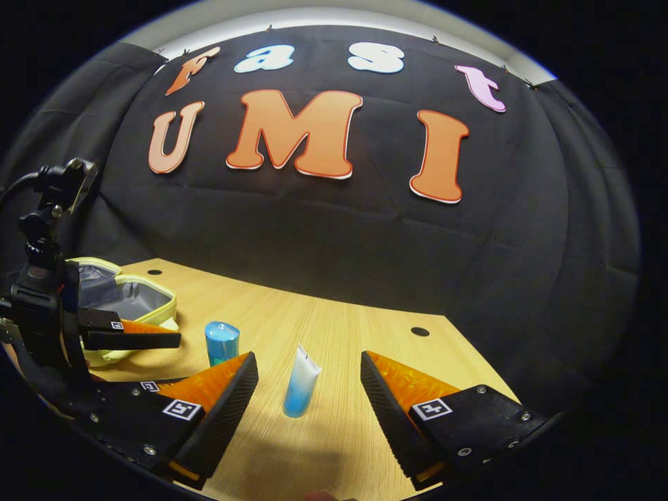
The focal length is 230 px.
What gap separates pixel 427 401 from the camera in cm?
7.5

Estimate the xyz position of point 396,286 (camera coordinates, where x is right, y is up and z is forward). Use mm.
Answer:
(182, -114, 613)

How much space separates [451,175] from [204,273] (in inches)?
32.35

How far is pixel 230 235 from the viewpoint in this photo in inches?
23.92

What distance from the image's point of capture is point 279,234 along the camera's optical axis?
593 mm

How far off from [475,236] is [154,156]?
1.11 meters

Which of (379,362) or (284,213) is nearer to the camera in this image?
(379,362)

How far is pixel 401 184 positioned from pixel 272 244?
0.39 meters

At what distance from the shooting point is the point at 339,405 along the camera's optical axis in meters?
0.24

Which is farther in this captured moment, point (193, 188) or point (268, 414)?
point (193, 188)

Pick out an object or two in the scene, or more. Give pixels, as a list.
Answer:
- soft white-blue tube [300,383]

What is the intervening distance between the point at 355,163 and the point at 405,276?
14.45 inches

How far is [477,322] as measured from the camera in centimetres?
62.2

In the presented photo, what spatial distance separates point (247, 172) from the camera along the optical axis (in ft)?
1.79

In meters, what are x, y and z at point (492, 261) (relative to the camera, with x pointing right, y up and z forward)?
(0.489, -0.032, 0.559)

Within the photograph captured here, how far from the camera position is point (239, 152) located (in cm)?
52.8

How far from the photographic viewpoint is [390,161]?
51.1cm

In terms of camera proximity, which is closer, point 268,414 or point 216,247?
point 268,414
